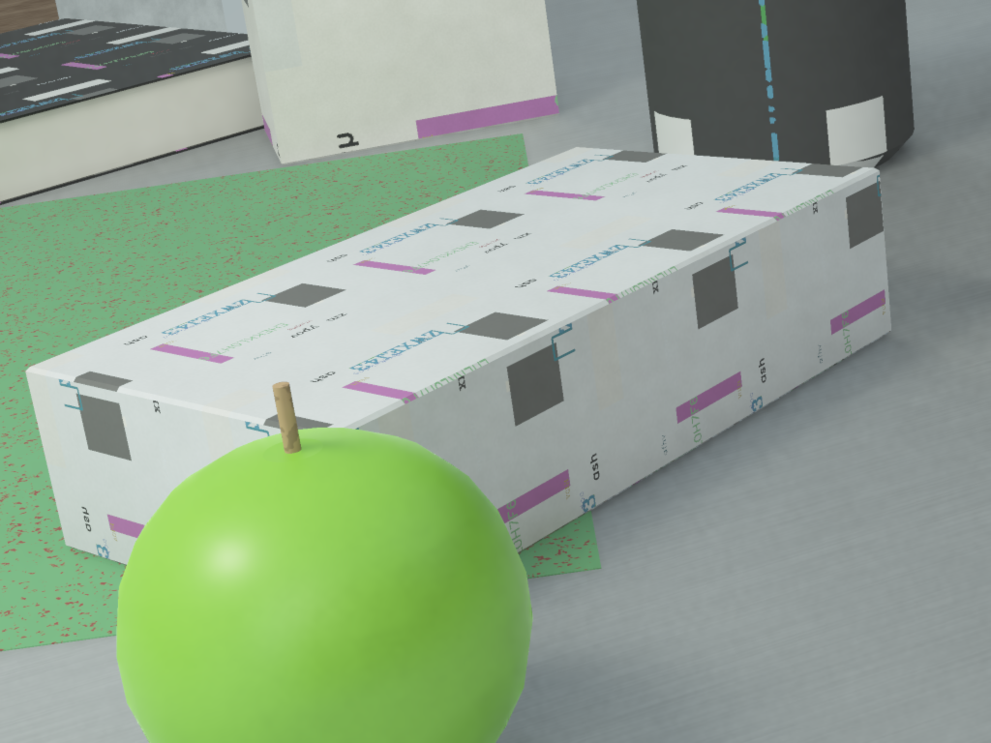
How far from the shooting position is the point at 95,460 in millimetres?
390

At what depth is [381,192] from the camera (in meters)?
0.663

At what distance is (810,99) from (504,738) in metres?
0.317

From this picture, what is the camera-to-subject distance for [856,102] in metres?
0.587

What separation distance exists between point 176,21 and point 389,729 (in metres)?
5.763

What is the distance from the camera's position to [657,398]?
1.314 ft

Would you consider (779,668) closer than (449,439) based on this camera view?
Yes

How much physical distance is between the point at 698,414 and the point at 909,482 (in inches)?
1.93

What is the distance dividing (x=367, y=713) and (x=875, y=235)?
227mm

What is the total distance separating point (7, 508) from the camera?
0.436 metres

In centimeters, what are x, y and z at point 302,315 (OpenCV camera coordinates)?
(-3.9, -1.1, 40.3)

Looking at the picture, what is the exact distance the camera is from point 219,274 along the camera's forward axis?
59.4 cm

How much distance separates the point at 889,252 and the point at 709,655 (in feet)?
0.721

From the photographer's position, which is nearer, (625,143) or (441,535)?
(441,535)

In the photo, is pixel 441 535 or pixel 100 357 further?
pixel 100 357

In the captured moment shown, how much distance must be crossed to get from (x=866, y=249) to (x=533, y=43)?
0.301m

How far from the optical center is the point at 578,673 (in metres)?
0.329

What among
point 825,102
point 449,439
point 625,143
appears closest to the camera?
point 449,439

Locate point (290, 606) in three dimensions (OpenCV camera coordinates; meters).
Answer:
(-0.027, 0.031, 0.265)

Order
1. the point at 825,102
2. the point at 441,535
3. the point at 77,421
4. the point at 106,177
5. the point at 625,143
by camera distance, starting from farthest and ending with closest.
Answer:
the point at 106,177
the point at 625,143
the point at 825,102
the point at 77,421
the point at 441,535

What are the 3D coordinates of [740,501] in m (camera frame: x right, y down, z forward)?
(0.048, 0.025, 0.386)

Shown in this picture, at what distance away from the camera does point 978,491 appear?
0.374 metres

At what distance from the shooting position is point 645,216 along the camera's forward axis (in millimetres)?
438
